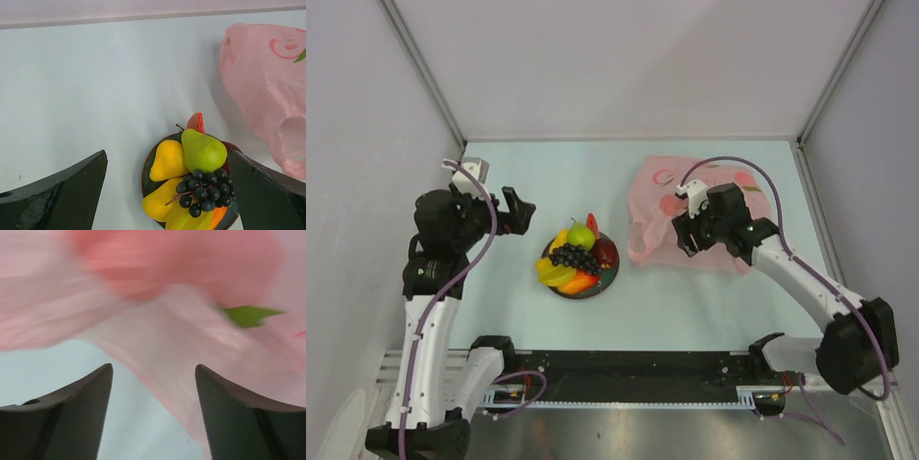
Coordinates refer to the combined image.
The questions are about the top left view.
Operator: How far is the pear at (204, 152) from me, looking through this camera (centimeters)?
Robot: 33.8
Operator: How far should the jaws open to grab the pear at (204, 152) (centimeters)?
Robot: 7.3
